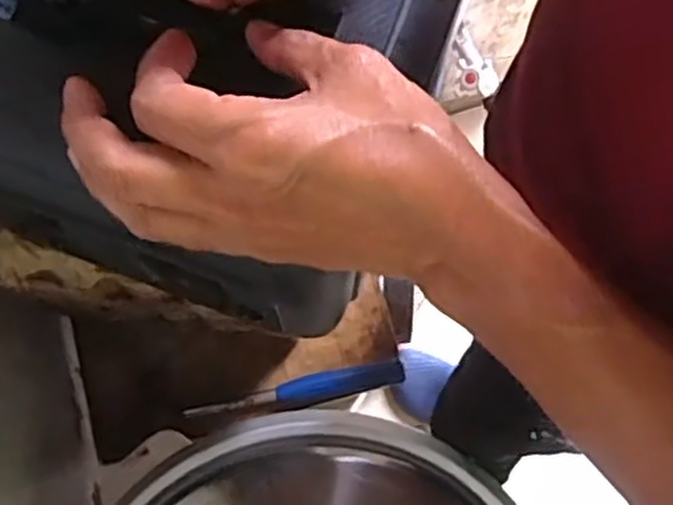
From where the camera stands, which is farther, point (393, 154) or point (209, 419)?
point (209, 419)

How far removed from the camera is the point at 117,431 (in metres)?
0.858

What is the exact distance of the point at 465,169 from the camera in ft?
0.913

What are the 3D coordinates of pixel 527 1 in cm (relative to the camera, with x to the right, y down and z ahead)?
(28.5, -37.3, 114.4)

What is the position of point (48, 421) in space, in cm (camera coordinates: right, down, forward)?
(-35.3, 20.7, 94.5)

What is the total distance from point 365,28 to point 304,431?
15.60 inches

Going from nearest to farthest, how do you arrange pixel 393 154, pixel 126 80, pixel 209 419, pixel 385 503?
pixel 393 154 → pixel 126 80 → pixel 385 503 → pixel 209 419

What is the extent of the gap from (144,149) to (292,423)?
41.3cm

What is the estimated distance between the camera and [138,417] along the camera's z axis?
86.2cm

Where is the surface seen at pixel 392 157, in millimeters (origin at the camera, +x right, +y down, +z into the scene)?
(20, -34, 272)

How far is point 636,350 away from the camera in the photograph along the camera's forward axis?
27.3cm

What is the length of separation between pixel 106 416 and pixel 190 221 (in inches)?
25.02

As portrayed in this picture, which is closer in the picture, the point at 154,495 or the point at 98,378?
the point at 154,495

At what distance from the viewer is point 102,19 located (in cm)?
34.5

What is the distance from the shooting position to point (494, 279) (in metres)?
0.278

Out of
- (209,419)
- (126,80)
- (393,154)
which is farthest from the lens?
(209,419)

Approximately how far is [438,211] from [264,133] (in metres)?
0.068

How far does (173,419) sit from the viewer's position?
2.851 ft

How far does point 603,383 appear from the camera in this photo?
27.2 centimetres

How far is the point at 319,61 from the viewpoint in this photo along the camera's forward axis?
11.78 inches

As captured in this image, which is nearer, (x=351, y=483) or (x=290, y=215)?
(x=290, y=215)

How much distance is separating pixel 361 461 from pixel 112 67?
1.322ft

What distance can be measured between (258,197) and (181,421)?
0.641 meters
